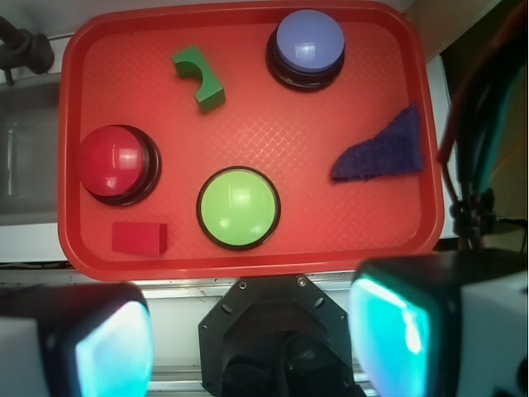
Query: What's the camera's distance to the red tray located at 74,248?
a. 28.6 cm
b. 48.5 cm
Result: a. 28.6 cm
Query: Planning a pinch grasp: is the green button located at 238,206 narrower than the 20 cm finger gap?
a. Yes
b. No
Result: a. Yes
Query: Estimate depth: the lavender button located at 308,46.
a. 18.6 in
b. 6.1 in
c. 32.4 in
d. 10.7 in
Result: d. 10.7 in
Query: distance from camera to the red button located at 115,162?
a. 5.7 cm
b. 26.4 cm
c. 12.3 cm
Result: b. 26.4 cm
